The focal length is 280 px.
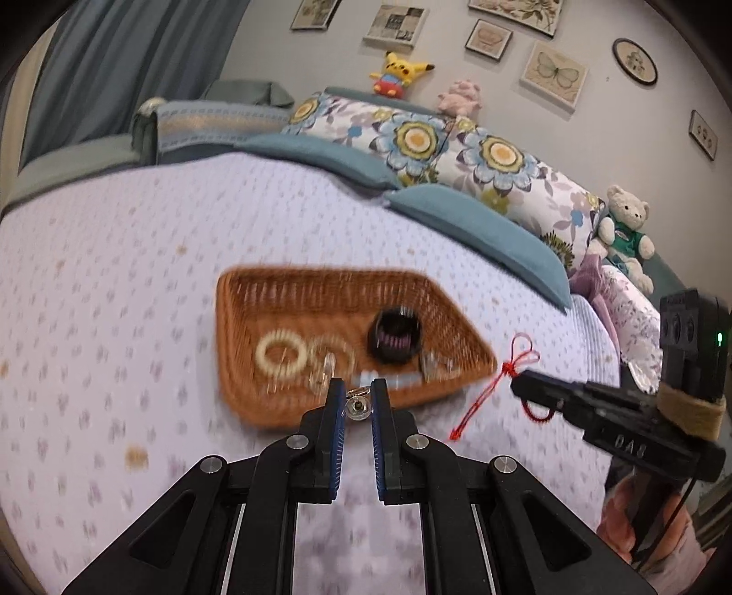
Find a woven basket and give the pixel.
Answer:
(238, 298)

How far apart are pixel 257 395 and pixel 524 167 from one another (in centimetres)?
103.8

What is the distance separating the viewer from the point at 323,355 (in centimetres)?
27.9

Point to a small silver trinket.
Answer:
[357, 405]

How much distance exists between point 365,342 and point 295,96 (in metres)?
1.69

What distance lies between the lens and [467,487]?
6.1 cm

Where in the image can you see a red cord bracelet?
(519,362)

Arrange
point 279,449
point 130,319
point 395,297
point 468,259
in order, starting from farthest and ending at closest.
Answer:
point 468,259 → point 395,297 → point 130,319 → point 279,449

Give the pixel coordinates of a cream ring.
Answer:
(280,355)

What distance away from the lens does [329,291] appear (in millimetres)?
347

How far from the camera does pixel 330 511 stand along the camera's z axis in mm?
178

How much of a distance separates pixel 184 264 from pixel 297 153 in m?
0.68

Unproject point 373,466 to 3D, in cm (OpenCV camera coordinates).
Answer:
(1.1, 13.5, 22.4)

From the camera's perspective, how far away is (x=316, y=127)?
97.6 centimetres

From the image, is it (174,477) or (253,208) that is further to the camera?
(253,208)

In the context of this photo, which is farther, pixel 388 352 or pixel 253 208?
pixel 253 208

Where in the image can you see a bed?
(115,229)

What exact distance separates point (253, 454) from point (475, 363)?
0.840ft

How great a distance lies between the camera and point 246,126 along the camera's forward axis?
92.8 centimetres

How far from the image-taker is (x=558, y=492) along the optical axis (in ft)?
0.72

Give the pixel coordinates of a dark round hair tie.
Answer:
(396,337)

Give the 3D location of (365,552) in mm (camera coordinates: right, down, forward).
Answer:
(4, 179, 155)

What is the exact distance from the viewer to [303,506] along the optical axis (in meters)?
0.17
